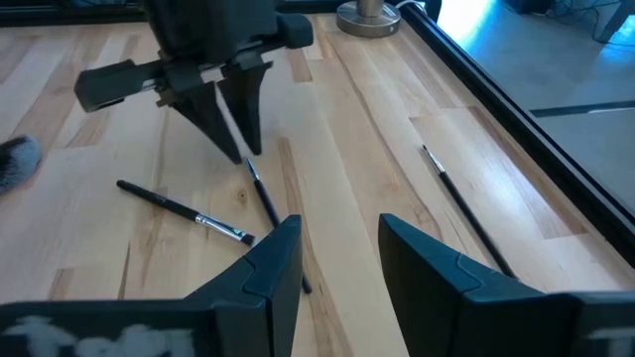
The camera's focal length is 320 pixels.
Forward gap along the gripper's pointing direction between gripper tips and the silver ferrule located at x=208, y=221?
The silver ferrule located at x=208, y=221 is 0.122 meters ahead.
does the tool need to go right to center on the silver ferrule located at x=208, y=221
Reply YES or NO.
NO
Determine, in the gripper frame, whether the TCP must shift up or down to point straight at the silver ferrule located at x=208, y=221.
Move down.
